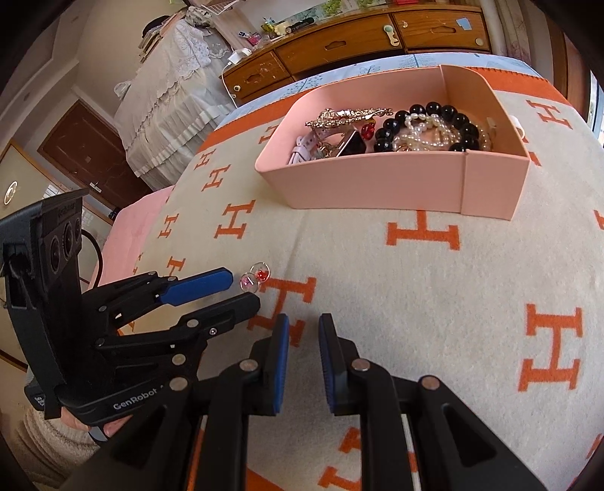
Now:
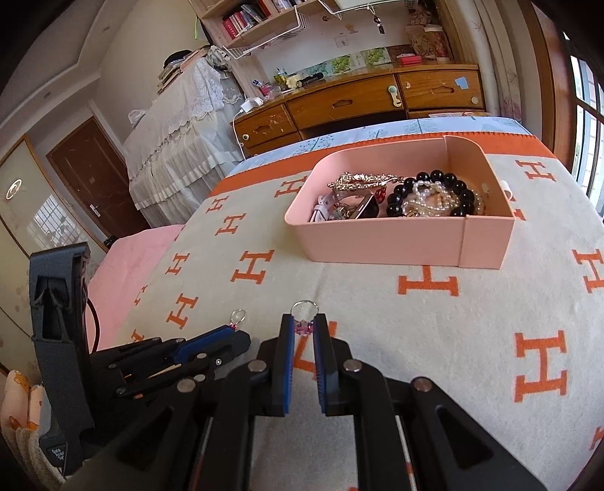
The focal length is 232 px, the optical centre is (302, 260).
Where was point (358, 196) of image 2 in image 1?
[343, 133]
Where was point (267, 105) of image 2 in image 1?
[255, 54]
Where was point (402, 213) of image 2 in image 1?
[392, 149]
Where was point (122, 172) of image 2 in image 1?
[117, 144]
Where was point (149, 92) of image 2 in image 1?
[132, 65]
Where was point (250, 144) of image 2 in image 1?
[242, 94]
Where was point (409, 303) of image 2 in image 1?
[399, 256]
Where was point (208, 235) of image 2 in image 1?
[196, 192]
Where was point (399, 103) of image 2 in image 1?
[397, 42]
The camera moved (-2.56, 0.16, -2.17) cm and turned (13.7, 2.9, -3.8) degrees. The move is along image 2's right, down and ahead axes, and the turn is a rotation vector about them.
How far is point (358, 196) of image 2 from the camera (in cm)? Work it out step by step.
Match in image 1: (343, 133)
Lens distortion: too large to triangulate
Depth ≈ 21.3 cm
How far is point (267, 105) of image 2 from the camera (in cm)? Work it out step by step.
Match in image 1: (255, 54)
Lens distortion: too large to triangulate
Depth ≈ 89.1 cm
